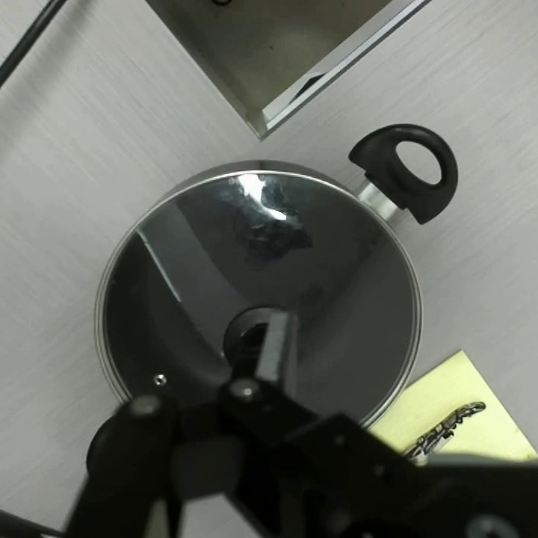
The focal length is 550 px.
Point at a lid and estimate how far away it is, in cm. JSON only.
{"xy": [341, 261], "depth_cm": 41.5}
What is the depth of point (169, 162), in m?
0.471
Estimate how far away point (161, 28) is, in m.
0.432
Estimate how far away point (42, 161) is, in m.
0.461
